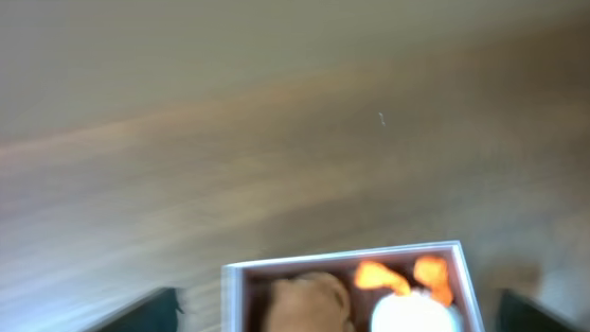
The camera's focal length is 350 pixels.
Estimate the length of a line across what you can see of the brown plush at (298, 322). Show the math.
Real size ~ 7.3 cm
Edges: (265, 322), (351, 322)
Size in pixels = 351 - 265 = 86 px
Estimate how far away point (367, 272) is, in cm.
32.6
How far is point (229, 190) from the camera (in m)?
0.408
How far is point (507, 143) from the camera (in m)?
0.460
